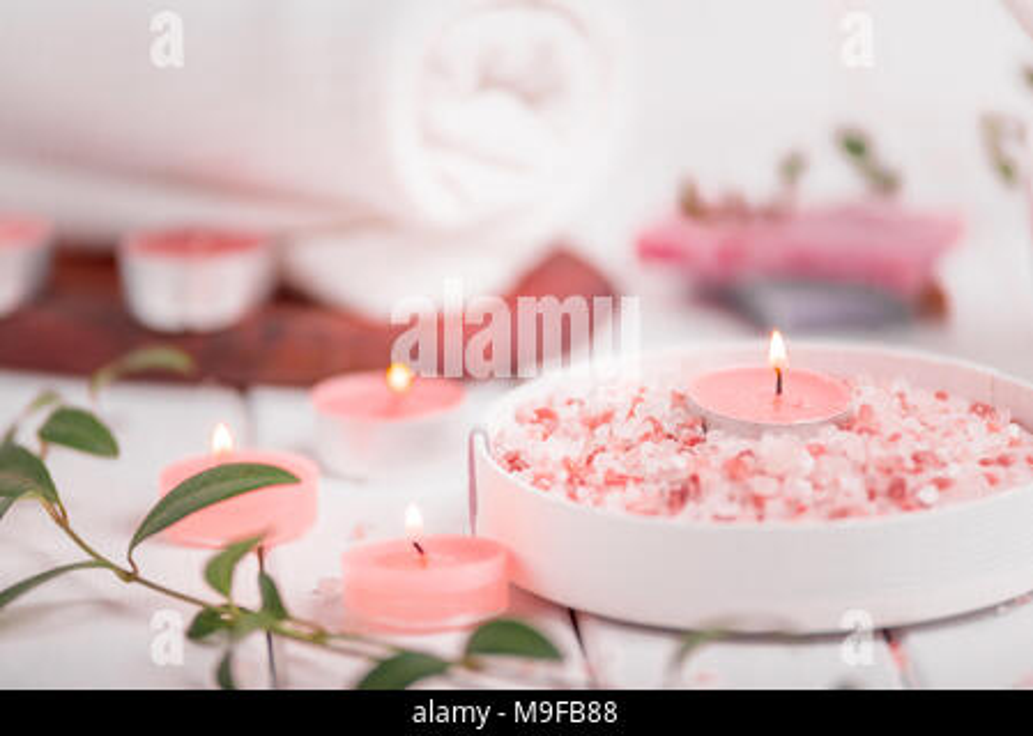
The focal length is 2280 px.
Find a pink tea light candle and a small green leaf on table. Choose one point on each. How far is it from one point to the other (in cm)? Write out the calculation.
Pink tea light candle: at (424, 580), depth ≈ 51.6 cm
Small green leaf on table: at (208, 493), depth ≈ 53.4 cm
Gap across the image ≈ 5.5 cm
Depth gap = 53.4 − 51.6 = 1.8 cm
Distance = √(gap across the image² + depth gap²) = √(5.5² + 1.8²) = 5.8 cm
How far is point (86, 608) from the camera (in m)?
0.535
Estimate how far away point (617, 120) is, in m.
0.716
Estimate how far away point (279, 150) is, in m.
0.705
